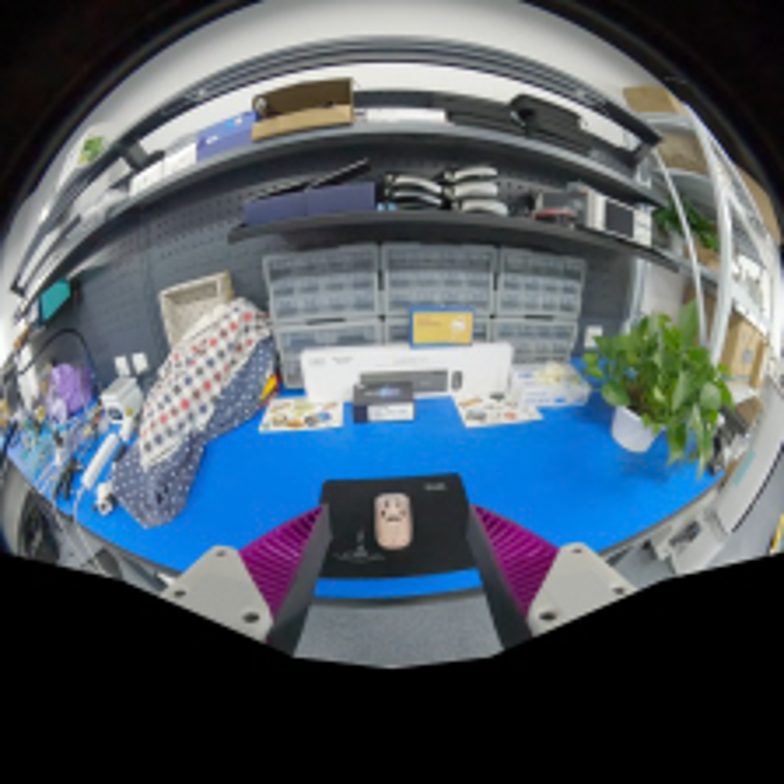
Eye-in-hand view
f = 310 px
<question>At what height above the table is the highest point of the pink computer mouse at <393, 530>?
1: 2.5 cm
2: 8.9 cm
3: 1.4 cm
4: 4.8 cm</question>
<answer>1</answer>
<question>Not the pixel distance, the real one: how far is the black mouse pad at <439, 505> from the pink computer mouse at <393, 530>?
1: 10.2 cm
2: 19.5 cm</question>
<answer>1</answer>
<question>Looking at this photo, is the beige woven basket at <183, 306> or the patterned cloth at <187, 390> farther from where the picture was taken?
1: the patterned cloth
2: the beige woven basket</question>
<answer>2</answer>
